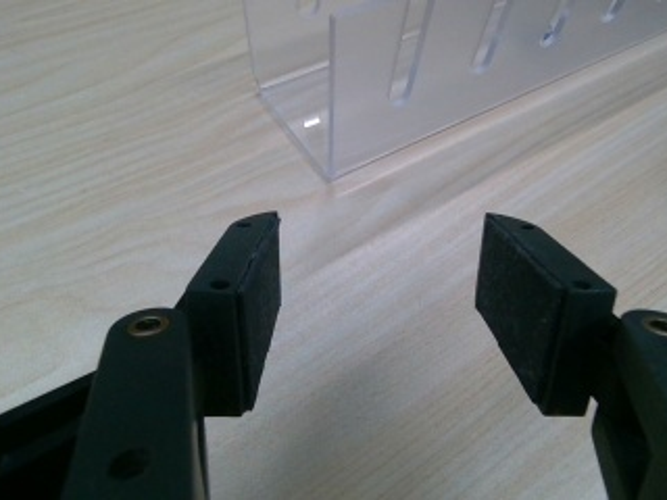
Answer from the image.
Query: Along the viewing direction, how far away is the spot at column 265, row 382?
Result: 13.6 cm
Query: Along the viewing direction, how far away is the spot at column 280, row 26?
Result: 19.2 cm
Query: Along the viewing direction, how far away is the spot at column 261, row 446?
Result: 12.7 cm
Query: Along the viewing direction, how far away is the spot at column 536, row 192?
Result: 17.8 cm
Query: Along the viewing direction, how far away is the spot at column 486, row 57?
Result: 17.2 cm
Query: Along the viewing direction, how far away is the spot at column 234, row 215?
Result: 17.0 cm
